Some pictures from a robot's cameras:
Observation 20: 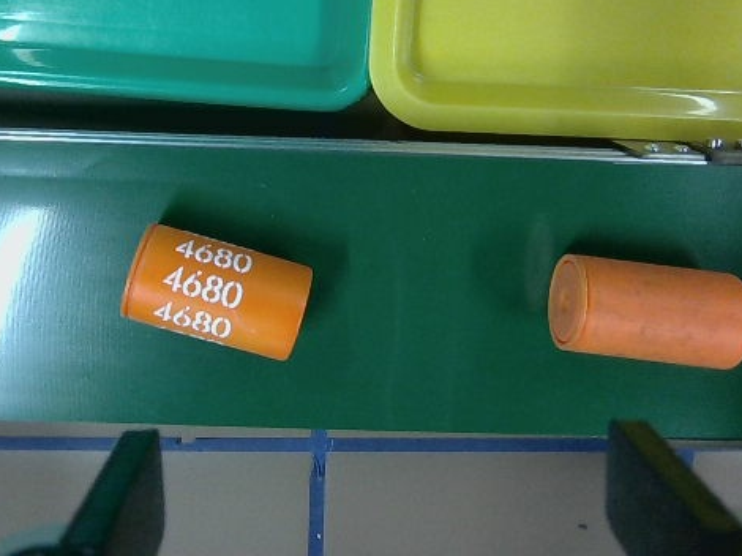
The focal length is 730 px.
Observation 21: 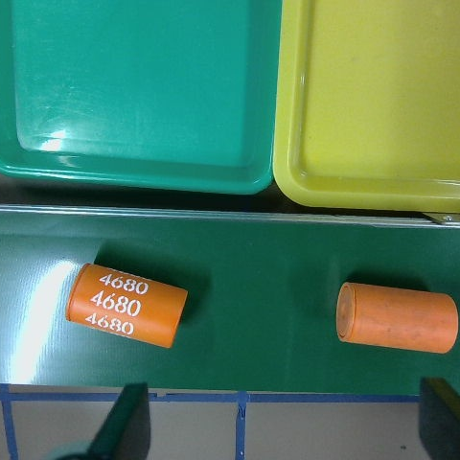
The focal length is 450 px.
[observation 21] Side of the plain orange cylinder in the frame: right.
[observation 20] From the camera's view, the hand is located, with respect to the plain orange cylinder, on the left.
